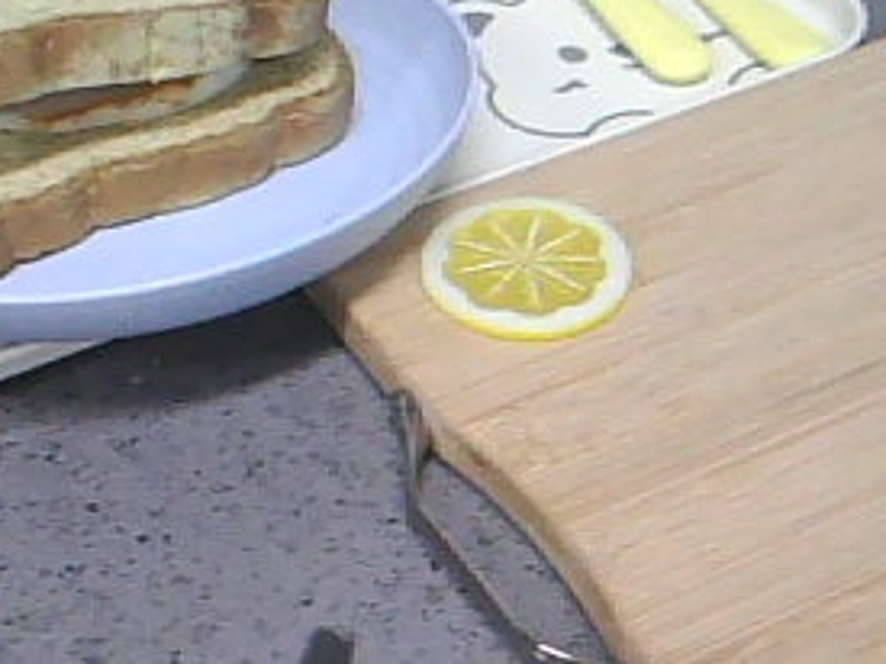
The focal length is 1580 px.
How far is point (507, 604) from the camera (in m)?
0.371
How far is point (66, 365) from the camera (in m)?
0.446
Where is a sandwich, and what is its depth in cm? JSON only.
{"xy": [62, 78], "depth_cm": 42.6}
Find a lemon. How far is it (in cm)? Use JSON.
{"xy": [520, 265], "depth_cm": 43.2}
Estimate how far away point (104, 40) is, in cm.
42.5
